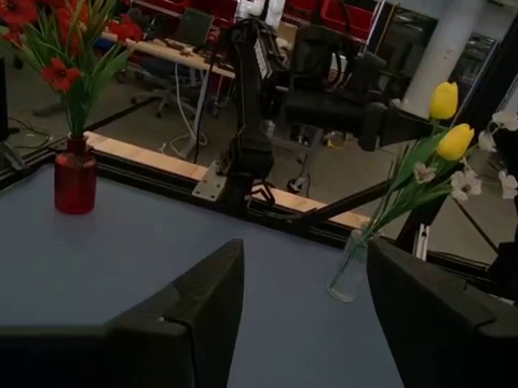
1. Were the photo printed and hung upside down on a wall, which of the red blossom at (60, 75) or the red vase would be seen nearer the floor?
the red blossom
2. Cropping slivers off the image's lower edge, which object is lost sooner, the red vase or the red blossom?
the red vase
